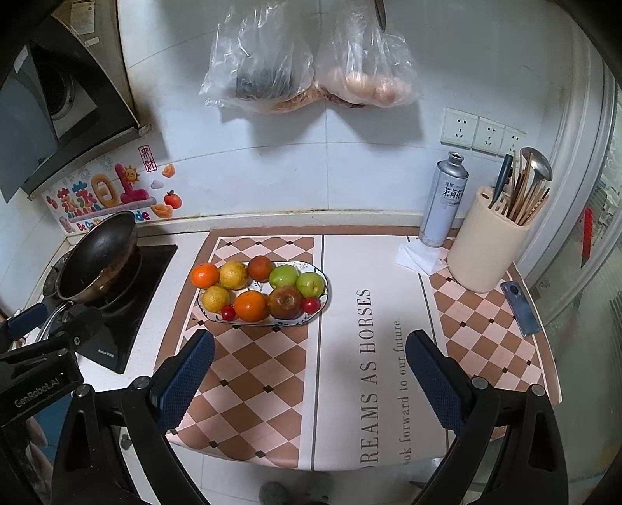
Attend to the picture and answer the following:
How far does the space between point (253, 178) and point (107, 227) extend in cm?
48.0

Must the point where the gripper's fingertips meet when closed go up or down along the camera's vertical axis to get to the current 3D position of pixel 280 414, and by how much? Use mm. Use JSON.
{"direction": "down", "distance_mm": 207}

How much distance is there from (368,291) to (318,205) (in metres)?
0.254

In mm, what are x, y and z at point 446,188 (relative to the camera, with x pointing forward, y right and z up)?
(439, 293, 162)

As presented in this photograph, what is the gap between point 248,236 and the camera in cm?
62.5

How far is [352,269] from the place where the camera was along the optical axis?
528 mm

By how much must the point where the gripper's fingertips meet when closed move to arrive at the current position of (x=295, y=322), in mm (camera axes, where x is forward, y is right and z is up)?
(294, -27, -69)

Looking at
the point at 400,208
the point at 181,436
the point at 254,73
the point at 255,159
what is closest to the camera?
the point at 254,73

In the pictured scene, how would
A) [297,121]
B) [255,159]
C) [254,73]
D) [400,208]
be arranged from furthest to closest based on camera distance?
[400,208]
[255,159]
[297,121]
[254,73]

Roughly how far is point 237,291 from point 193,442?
1.058 ft

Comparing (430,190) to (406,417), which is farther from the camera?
(430,190)

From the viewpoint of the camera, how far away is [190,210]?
0.620 metres

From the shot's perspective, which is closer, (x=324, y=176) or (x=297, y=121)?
(x=297, y=121)

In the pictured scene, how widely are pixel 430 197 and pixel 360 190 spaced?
172 mm

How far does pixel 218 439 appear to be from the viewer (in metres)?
0.296

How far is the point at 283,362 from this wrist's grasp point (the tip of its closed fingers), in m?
0.303

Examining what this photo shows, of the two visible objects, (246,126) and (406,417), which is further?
(246,126)

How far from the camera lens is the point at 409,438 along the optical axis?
0.928ft

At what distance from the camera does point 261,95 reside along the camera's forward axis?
0.309m

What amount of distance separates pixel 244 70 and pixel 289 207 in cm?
37.7

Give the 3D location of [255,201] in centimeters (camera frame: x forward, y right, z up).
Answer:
(59.6, -14.0, 16.2)

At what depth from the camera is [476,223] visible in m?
0.385

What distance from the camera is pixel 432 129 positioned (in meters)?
0.415

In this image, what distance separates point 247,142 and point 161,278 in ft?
1.321

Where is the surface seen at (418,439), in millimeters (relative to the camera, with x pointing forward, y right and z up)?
(278, 174, -283)

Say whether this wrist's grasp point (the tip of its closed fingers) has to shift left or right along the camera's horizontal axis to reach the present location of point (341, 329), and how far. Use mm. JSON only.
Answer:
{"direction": "right", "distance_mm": 56}

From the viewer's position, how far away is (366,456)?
0.272 m
